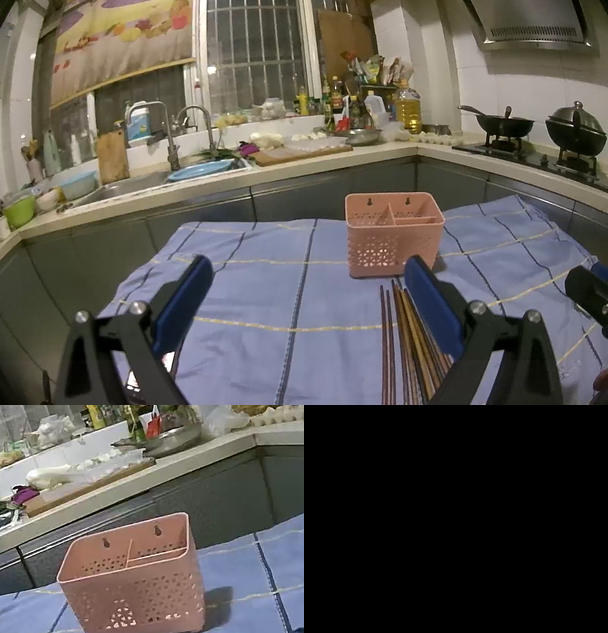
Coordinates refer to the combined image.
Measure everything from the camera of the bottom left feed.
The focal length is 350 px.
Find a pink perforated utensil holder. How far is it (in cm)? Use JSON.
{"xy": [137, 589], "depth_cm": 39.3}
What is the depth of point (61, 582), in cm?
40.5
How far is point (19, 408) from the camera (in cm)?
146.1
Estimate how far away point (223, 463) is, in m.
0.97
